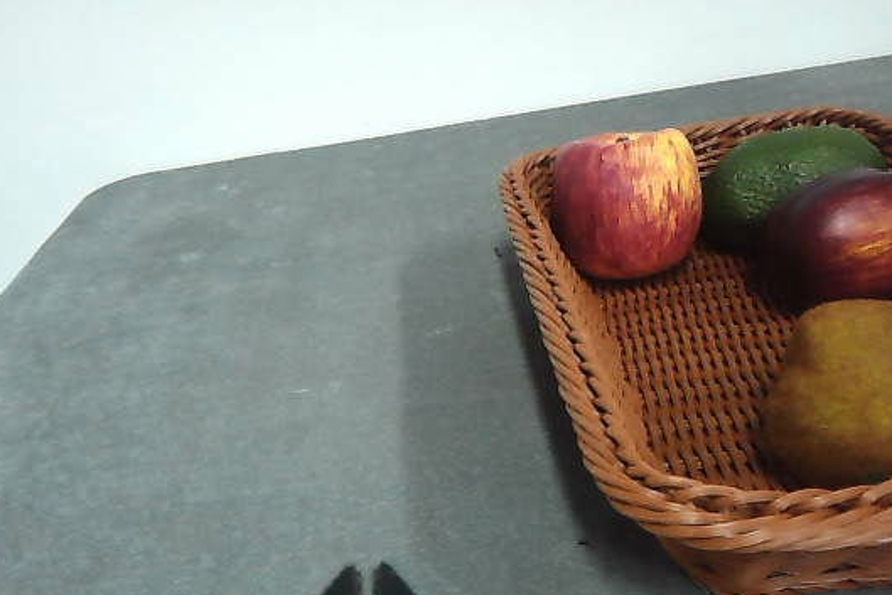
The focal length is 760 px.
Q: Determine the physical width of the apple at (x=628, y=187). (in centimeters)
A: About 6.8 cm across.
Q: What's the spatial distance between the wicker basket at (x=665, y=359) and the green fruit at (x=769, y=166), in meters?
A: Straight line: 0.117 m.
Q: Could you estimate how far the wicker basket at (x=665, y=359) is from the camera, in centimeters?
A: About 33.2 cm.
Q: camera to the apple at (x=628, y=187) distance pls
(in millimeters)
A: Estimated at 352 mm.
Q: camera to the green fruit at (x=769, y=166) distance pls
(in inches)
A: Around 14.4 in.
